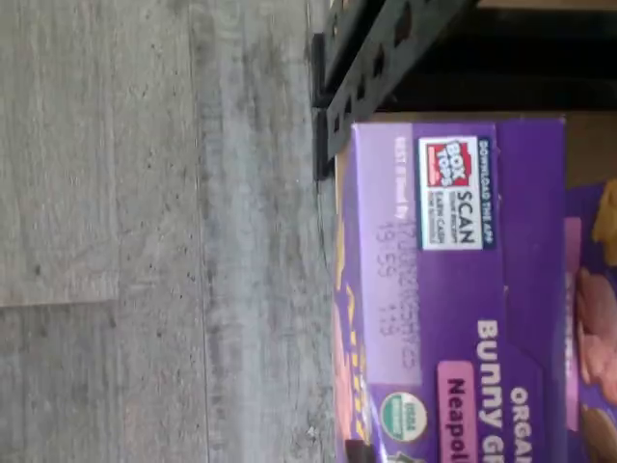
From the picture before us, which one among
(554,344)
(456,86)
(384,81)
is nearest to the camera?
(554,344)

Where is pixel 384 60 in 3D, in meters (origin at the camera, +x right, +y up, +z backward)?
(0.026, 0.071, -0.229)

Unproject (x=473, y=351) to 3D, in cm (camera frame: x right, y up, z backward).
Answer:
(3.4, -2.4, -12.6)

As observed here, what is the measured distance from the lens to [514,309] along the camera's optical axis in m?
0.13

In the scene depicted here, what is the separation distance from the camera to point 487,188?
126 millimetres

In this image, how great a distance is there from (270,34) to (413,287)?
347 mm

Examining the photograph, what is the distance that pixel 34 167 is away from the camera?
0.40 m

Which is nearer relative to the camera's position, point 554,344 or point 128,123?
point 554,344

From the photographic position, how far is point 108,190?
16.13 inches

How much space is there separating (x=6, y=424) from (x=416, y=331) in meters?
0.37

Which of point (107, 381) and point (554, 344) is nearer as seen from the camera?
point (554, 344)

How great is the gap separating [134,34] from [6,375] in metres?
0.25

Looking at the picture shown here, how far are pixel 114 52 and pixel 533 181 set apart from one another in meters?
0.36

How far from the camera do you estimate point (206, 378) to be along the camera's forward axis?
0.41 metres

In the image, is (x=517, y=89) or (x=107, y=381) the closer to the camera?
(x=517, y=89)

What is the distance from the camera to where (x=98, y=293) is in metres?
0.41

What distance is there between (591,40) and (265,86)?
218mm

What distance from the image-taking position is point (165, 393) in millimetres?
410

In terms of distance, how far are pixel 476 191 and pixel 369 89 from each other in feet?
0.44

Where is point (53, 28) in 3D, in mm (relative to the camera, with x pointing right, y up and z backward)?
(-184, 149, -408)

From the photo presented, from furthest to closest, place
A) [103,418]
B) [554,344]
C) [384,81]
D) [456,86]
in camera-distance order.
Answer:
[103,418], [456,86], [384,81], [554,344]

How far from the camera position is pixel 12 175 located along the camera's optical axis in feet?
1.32

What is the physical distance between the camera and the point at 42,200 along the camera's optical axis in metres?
0.40
